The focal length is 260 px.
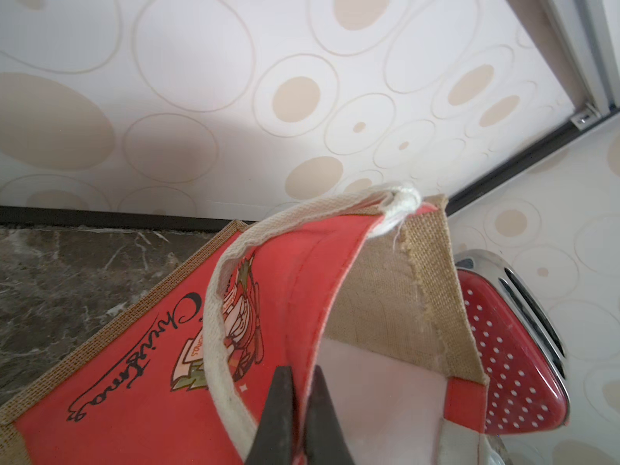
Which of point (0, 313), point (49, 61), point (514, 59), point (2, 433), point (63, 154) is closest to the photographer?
point (2, 433)

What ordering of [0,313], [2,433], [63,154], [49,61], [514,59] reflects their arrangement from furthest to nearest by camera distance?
1. [514,59]
2. [63,154]
3. [0,313]
4. [49,61]
5. [2,433]

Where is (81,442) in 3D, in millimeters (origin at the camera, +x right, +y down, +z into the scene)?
(-156, 134, 168)

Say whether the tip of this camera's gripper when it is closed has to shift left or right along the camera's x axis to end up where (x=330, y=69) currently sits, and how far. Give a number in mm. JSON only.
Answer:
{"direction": "right", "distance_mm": 27}

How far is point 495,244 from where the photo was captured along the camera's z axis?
25.14 inches

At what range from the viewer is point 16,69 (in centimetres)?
19.2

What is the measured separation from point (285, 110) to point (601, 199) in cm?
61.4

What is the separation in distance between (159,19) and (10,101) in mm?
146

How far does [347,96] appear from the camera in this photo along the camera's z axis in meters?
0.323

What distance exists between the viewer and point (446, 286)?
0.189m

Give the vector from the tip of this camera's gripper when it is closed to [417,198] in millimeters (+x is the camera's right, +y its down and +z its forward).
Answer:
(58, -66, 36)

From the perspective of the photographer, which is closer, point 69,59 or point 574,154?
point 69,59

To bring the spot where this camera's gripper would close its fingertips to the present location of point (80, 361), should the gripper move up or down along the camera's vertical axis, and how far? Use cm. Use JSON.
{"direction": "down", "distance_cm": 4.7}

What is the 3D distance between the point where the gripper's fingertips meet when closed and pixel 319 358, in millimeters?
145

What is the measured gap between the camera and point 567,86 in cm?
43.8

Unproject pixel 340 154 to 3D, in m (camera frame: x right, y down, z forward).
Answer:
(0.047, -0.115, 0.414)

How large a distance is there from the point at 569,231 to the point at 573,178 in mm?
100

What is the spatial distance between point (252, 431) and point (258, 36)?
275 mm

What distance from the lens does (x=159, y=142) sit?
28.9 centimetres

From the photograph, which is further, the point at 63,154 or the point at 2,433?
the point at 63,154

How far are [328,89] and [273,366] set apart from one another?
295 mm

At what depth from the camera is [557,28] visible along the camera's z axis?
30.9 centimetres

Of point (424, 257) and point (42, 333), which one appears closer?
point (424, 257)

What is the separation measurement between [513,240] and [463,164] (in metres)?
0.209

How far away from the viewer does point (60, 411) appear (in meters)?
0.179

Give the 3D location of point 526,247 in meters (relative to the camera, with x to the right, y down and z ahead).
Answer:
(0.474, 0.031, 0.596)

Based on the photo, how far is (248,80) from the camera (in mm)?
265
